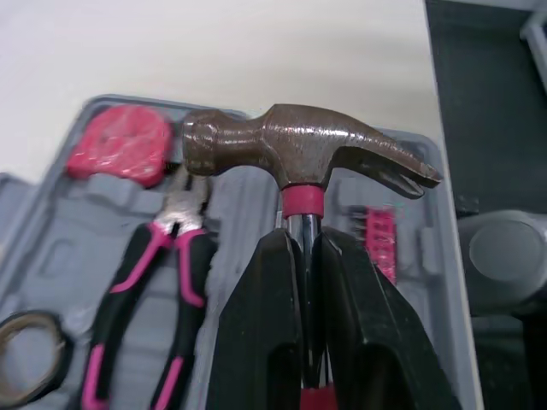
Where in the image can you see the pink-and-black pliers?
(197,266)

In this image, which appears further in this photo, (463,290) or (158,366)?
(463,290)

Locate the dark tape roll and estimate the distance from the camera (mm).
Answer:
(20,341), 167 mm

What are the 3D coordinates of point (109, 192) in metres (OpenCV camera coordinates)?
(-0.101, -0.008, 0.206)

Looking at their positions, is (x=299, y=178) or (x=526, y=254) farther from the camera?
(x=526, y=254)

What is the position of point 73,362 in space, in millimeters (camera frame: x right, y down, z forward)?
(-98, 77, 163)

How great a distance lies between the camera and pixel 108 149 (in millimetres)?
216

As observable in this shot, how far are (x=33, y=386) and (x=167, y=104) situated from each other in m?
0.179

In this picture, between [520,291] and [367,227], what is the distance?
0.173 meters

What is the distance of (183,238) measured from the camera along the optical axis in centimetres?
18.8

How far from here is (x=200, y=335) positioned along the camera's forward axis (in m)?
0.170

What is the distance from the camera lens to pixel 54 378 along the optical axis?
159mm

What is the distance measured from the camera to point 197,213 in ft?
0.655

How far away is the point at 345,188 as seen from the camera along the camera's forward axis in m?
0.213

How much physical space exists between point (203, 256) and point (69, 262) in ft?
0.249

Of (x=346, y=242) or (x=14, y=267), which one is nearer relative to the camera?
(x=346, y=242)

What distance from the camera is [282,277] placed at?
68 millimetres

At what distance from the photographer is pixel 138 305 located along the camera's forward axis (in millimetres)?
176

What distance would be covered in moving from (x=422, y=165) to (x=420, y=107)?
0.673ft
